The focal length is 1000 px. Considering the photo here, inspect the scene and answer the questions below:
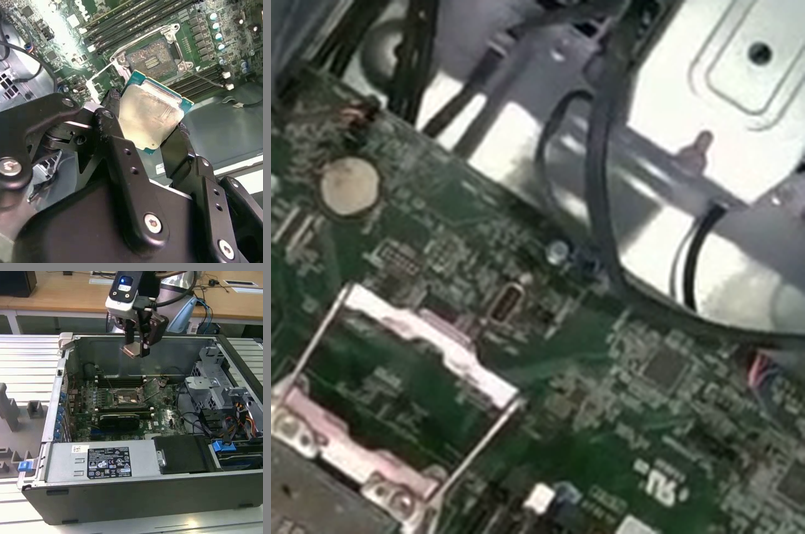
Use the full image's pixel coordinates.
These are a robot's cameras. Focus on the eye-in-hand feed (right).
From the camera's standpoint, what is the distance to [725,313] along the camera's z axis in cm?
37.1

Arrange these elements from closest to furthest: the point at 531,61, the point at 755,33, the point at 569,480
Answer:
the point at 755,33
the point at 569,480
the point at 531,61

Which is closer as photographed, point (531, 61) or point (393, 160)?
point (393, 160)

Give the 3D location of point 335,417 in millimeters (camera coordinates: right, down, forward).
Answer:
(-65, 48, 315)

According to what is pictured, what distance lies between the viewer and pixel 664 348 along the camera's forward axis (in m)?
0.35

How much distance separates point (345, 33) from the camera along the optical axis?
0.36 meters

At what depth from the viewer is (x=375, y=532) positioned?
0.32m

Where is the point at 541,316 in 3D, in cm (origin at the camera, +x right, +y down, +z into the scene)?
(0.0, 1.7, 34.2)

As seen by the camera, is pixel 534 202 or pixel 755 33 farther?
pixel 534 202

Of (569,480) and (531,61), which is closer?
(569,480)

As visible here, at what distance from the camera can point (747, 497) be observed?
1.151 feet

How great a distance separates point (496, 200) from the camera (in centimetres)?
34.8

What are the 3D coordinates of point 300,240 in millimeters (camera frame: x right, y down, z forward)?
(-80, -9, 333)

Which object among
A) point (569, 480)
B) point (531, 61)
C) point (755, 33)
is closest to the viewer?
point (755, 33)

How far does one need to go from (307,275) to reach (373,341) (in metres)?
0.03

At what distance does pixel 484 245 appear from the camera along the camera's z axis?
1.132ft

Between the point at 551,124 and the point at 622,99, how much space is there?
0.08 meters

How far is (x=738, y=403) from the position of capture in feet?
1.16

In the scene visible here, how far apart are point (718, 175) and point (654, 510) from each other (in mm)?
125

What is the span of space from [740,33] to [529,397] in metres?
0.13

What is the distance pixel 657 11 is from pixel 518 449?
14.3cm

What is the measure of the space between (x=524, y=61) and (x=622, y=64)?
0.09 meters

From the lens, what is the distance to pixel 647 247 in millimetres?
370
